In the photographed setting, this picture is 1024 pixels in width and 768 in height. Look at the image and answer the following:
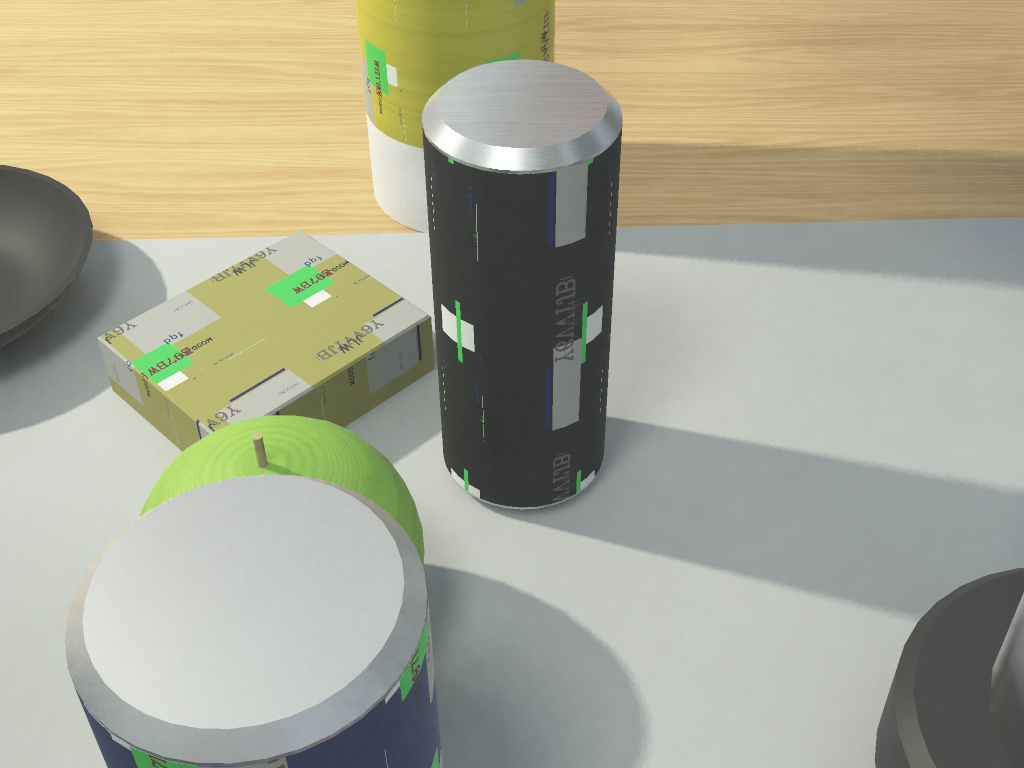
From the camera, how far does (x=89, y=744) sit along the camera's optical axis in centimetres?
35.2

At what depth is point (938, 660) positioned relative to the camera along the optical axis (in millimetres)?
328

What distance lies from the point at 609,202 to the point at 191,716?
184 millimetres

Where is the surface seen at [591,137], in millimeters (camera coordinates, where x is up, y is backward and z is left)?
(63, -329, -20)

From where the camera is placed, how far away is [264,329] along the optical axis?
0.440m

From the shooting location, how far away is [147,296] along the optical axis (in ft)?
1.625

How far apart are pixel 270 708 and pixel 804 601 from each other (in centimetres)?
21.1

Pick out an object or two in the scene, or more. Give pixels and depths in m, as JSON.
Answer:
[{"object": "can", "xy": [522, 275], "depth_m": 0.345}]

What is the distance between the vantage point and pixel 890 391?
1.484ft

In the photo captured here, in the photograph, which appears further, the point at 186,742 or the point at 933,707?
the point at 933,707

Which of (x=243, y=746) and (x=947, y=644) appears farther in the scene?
(x=947, y=644)

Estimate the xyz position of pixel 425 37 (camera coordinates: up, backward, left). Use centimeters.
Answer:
(12.4, -46.4, 3.1)

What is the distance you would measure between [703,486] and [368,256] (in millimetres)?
172

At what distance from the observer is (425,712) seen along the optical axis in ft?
0.813

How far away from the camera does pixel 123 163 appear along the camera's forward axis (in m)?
0.565

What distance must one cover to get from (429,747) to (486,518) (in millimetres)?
157

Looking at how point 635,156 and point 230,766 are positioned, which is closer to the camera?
point 230,766

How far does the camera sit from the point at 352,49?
639 millimetres
